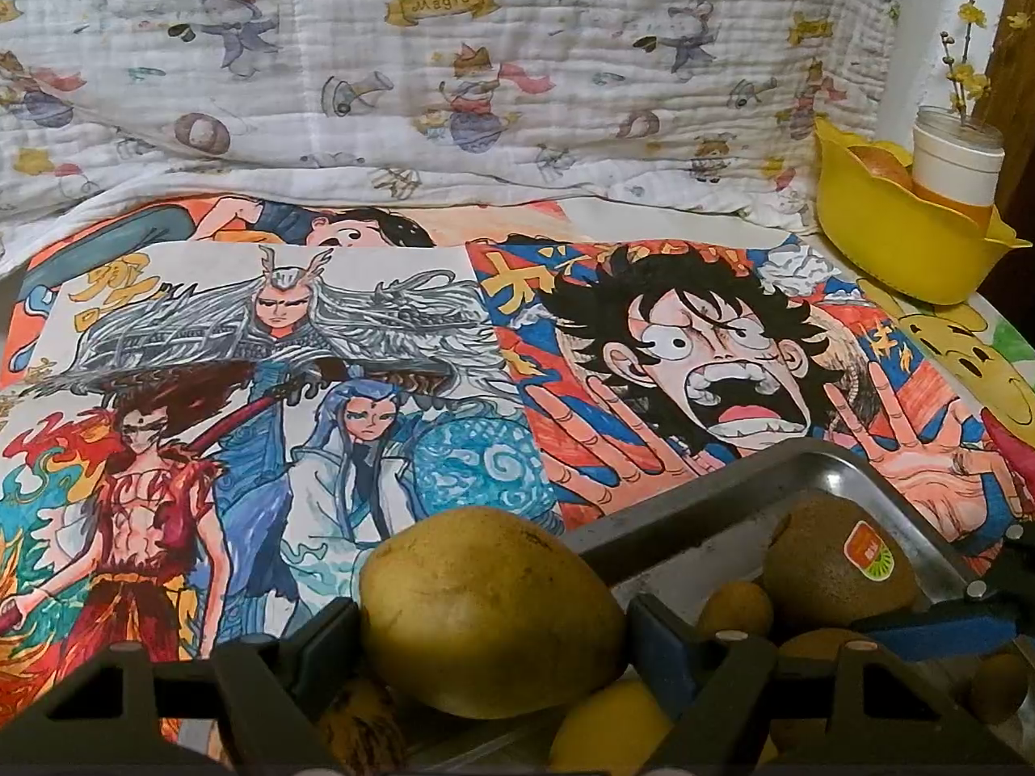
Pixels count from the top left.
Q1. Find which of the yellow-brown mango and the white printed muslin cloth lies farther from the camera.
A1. Of the yellow-brown mango and the white printed muslin cloth, the camera is farther from the white printed muslin cloth.

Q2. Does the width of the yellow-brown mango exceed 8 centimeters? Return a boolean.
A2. false

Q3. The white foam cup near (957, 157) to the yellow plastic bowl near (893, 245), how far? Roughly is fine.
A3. The actual distance between the white foam cup and the yellow plastic bowl is close to 10 centimeters.

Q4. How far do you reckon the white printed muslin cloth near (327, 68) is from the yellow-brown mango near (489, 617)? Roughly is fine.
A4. The white printed muslin cloth and the yellow-brown mango are 35 centimeters apart.

